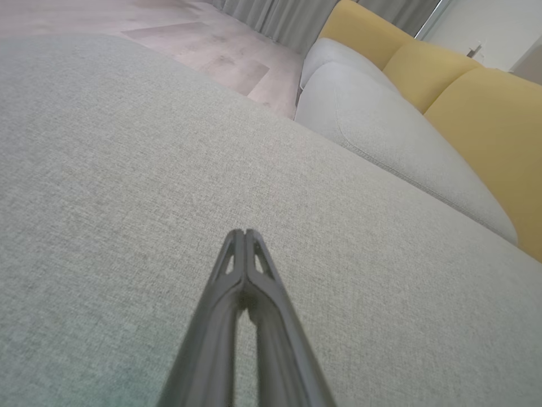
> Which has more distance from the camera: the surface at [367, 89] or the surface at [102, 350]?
the surface at [367, 89]
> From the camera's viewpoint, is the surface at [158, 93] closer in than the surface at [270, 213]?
no
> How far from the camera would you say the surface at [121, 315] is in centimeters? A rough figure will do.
12 centimeters
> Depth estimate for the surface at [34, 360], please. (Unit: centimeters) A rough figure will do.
9 centimeters
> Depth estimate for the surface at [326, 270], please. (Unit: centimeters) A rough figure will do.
20 centimeters
